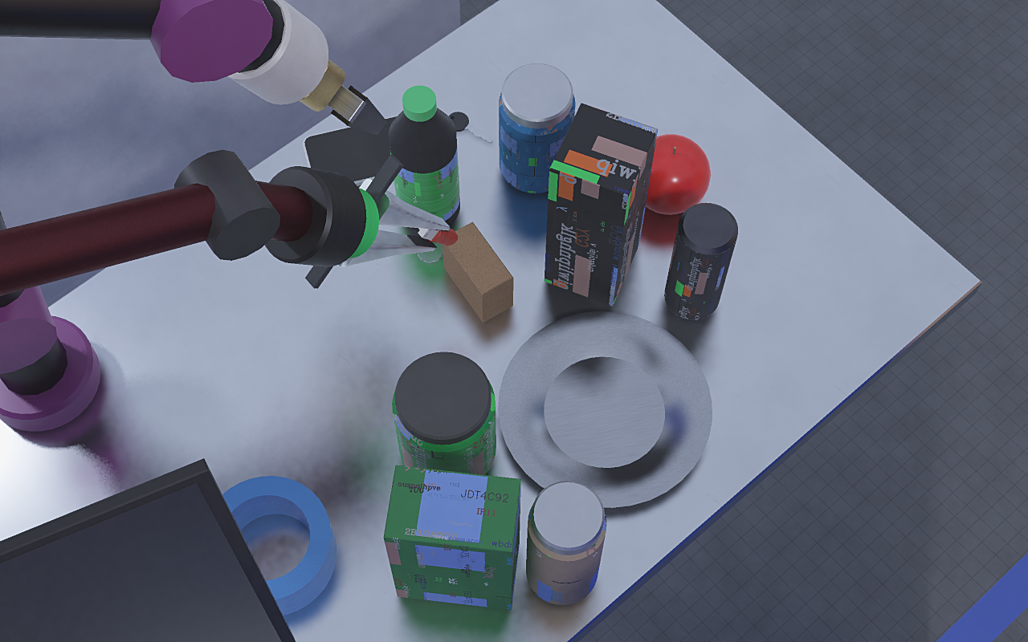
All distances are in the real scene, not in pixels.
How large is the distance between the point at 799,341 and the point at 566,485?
33.9 centimetres

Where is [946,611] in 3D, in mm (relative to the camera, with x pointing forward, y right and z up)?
(2166, 646, -435)

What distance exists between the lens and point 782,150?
147.0 centimetres

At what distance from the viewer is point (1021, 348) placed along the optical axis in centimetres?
236.7

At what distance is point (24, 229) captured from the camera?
3.083 feet

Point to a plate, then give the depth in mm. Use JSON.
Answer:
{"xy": [605, 407], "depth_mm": 1335}

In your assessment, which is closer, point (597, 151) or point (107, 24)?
point (107, 24)

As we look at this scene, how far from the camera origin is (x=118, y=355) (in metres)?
1.362

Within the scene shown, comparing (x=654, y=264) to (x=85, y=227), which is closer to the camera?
(x=85, y=227)

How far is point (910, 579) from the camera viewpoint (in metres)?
2.189

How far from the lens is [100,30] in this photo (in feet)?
3.111

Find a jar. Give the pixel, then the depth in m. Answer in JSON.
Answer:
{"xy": [445, 415], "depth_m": 1.204}

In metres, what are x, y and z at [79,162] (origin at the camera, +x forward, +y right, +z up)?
(1.669, -0.501, 0.183)

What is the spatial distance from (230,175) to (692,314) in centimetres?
51.0

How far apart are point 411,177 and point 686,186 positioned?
10.30 inches

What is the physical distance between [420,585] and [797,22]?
5.741ft

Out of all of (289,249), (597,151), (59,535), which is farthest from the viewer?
(597,151)

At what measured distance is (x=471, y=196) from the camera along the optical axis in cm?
144.4

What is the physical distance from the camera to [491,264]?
1342 mm
